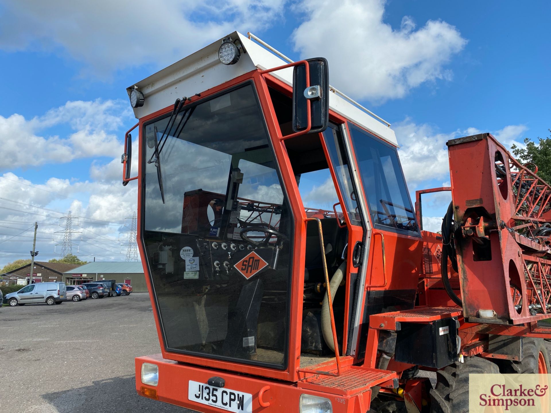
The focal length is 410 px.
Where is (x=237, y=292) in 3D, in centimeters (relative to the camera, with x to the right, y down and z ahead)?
(-26, 61, 290)

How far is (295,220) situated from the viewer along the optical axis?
2.59 meters

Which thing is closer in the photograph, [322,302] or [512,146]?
[322,302]

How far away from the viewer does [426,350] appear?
109 inches

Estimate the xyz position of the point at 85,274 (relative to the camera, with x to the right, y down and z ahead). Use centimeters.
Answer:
(-2857, 1024, 6225)

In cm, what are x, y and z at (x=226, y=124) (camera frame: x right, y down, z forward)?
(-36, -60, 304)

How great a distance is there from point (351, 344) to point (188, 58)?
2.41 m

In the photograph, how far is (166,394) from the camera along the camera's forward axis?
306 cm

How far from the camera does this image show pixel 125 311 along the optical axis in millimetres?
21016

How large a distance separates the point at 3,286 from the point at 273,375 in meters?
44.1

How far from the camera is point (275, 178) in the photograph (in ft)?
9.00

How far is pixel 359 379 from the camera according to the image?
242cm

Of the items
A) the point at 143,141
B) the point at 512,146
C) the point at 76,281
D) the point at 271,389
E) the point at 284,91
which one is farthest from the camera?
the point at 76,281

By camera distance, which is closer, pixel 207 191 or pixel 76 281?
pixel 207 191

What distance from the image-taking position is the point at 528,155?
16.6 meters

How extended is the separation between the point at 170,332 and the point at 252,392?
107 cm

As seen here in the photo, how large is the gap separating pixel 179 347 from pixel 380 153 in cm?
241

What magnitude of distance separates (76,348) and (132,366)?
2.82 metres

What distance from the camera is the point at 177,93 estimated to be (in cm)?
331

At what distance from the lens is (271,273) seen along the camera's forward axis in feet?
8.93

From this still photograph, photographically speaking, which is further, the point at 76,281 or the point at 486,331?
the point at 76,281

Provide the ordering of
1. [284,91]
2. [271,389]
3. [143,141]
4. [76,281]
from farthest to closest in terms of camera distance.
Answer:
[76,281] → [143,141] → [284,91] → [271,389]

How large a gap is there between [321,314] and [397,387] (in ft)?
2.24
